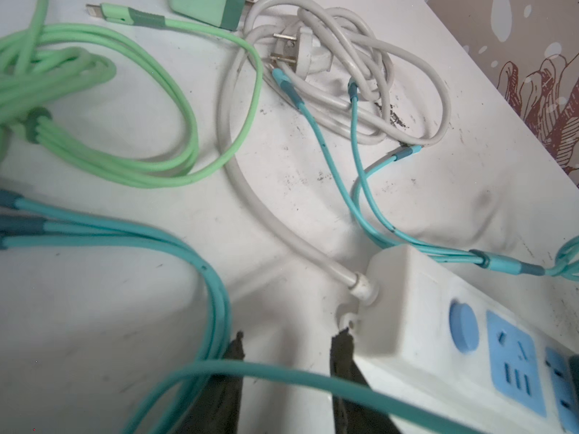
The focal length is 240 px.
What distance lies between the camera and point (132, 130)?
0.375 ft

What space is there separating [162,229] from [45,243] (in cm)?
3.7

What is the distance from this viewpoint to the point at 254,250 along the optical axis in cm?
11.7

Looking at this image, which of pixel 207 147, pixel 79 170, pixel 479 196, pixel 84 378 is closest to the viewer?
pixel 84 378

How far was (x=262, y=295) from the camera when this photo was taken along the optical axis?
4.37 inches

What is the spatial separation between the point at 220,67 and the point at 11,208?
122 mm

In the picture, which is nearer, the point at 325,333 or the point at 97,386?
the point at 97,386

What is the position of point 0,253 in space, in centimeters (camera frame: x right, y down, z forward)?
(-9.8, 1.2, 8.0)

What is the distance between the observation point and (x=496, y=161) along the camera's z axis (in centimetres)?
26.8

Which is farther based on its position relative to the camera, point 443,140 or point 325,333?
point 443,140

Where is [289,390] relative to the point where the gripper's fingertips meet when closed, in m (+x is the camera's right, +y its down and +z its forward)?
(0.003, 0.018, 0.006)

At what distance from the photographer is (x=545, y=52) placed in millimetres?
367

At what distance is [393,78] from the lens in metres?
0.236

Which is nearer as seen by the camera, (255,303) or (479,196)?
(255,303)

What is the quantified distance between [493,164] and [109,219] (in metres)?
0.338

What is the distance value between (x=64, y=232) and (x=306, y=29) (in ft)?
0.570

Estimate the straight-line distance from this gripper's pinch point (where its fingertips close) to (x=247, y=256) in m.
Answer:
0.041

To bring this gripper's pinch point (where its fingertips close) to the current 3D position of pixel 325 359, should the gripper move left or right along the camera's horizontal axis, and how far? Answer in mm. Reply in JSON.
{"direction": "right", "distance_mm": 19}

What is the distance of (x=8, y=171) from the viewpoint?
0.291ft

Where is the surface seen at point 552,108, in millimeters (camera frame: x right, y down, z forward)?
(404, -156, 380)

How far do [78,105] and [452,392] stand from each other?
20.1cm

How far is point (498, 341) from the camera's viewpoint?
12.0cm

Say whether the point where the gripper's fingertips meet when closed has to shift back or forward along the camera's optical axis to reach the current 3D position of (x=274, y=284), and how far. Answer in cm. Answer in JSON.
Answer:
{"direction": "forward", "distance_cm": 2.0}

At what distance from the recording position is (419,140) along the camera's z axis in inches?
8.02

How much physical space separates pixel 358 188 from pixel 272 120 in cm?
6.9

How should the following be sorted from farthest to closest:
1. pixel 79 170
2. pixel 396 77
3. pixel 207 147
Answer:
pixel 396 77 > pixel 207 147 > pixel 79 170

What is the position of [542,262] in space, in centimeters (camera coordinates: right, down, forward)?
(22.5, 3.8, 22.3)
